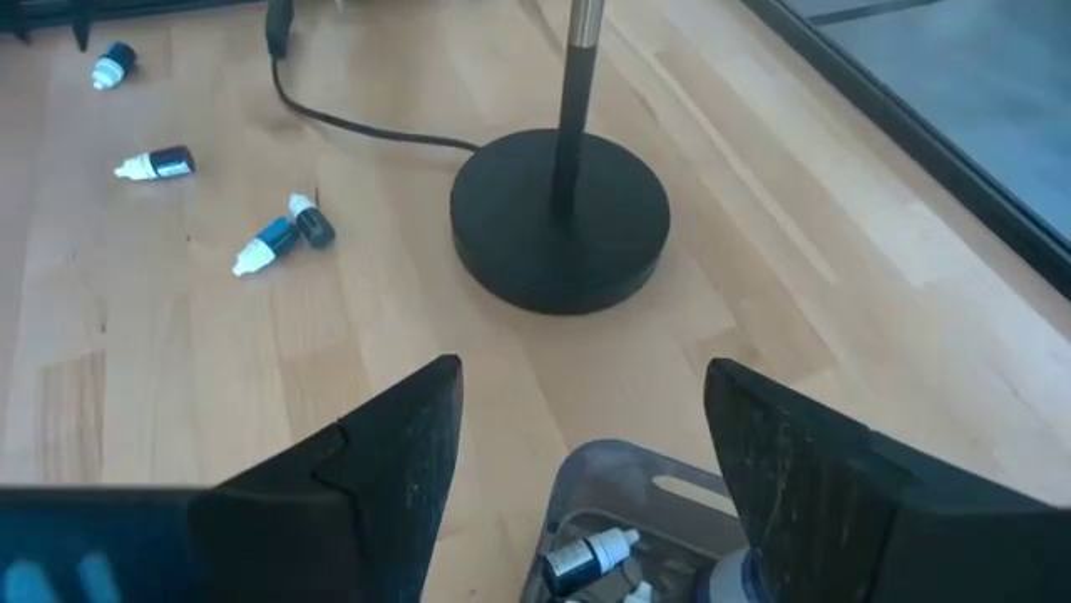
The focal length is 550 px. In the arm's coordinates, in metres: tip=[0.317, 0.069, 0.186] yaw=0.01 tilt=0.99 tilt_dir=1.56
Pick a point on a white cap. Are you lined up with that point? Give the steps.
White cap: pixel (255, 258)
Spot straight below the gripper: (547, 563)
Gap right in the picture ≈ -0.185 m
Gap up in the picture ≈ 0.176 m
Picture right, in the arm's axes = (cos(yaw), sin(yaw)) = (cos(0.01), sin(0.01)) = (1.000, 0.010)
Picture up, in the arm's axes = (-sin(yaw), cos(yaw)) = (-0.010, 1.000)
Move = gap right × picture right + gap up × picture up = -0.185 × (1.000, 0.010) + 0.176 × (-0.010, 1.000) = (-0.187, 0.174) m
Target = tip + move = (0.317, 0.069) + (-0.187, 0.174) = (0.130, 0.243) m
Length of the move = √((-0.187)² + 0.174²) = 0.255 m
Lined up (within 0.02 m)? 0.255 ≥ 0.02, so no
